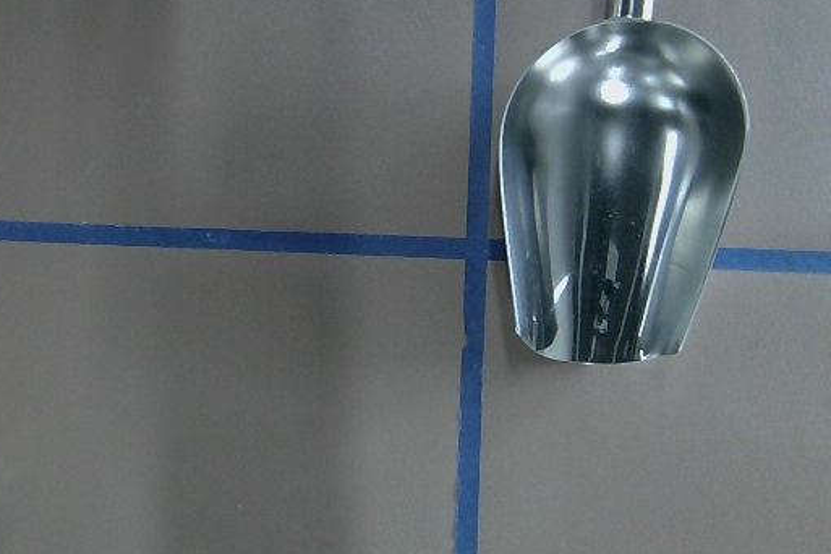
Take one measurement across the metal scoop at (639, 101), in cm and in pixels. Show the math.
Physical span ~ 8.9 cm
Opposite edges: (524, 77), (747, 125)
Span in pixels = sqrt((747 - 524)**2 + (125 - 77)**2) = 228 px
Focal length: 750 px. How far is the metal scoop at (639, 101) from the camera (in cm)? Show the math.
Depth = focal length * physical span / span in pixels = 750 * 8.9 / 228 = 29.3 cm
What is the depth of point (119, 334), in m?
0.362
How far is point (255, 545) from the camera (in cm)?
35.0
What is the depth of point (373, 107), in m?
0.356
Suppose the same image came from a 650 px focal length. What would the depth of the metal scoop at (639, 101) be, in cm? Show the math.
Depth = focal length * physical span / span in pixels = 650 * 8.9 / 228 = 25.4 cm
